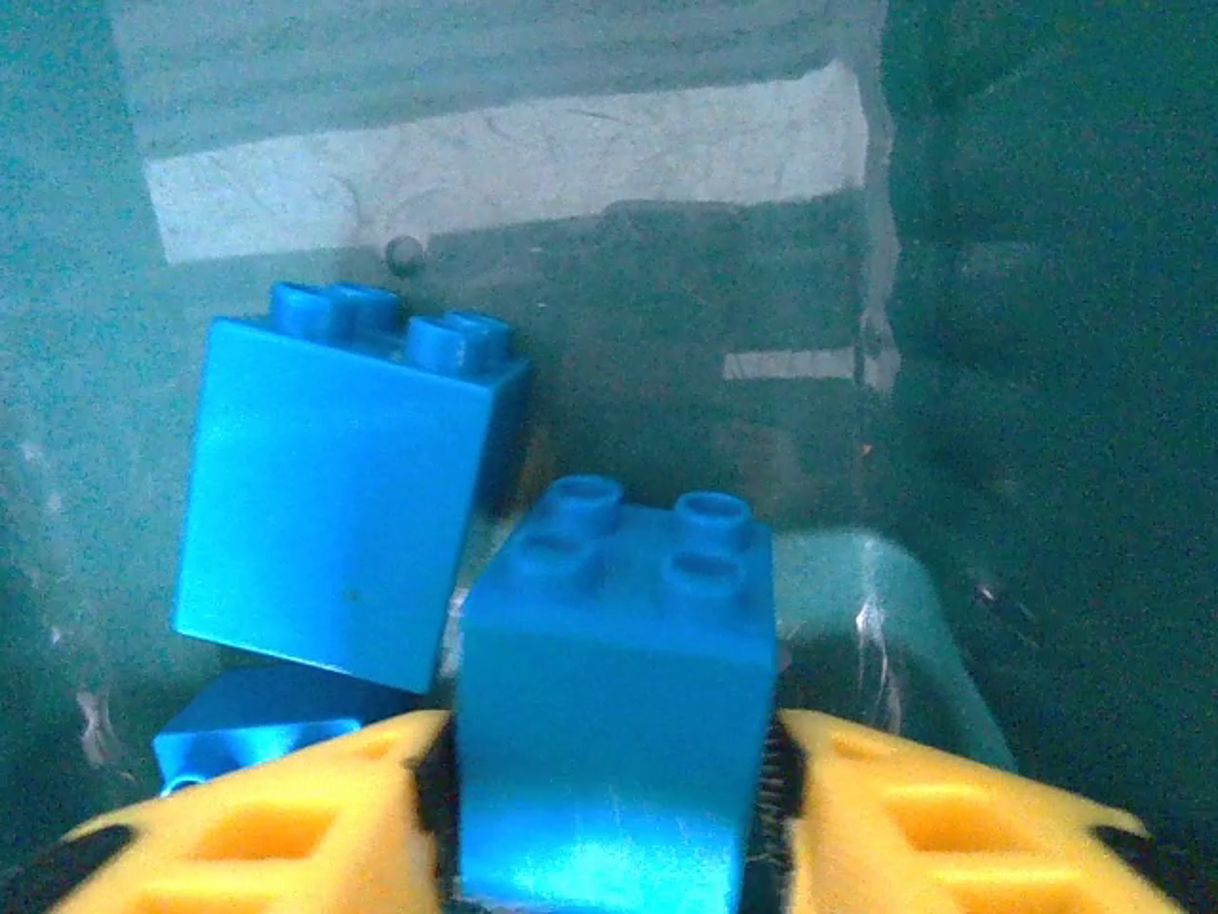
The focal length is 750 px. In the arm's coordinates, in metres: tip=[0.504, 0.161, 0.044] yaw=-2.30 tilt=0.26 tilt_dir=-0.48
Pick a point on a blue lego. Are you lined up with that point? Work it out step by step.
Blue lego: pixel (621, 703)
Where the gripper would land: (614, 748)
Offset right in the picture ≈ 0.002 m
Offset up in the picture ≈ 0.017 m
Picture right, in the arm's axes = (cos(yaw), sin(yaw)) = (cos(-2.30), sin(-2.30)) = (-0.666, -0.746)
Picture up, in the arm's axes = (-sin(yaw), cos(yaw)) = (0.746, -0.666)
Move = offset right * picture right + offset up * picture up = 0.002 * (-0.666, -0.746) + 0.017 * (0.746, -0.666) = (0.011, -0.013) m
New position = tip + move = (0.504, 0.161) + (0.011, -0.013) = (0.515, 0.148) m
Length of the move = sqrt(0.011^2 + (-0.013)^2) = 0.017 m
Lined up (within 0.02 m)? 0.017 < 0.02, so yes
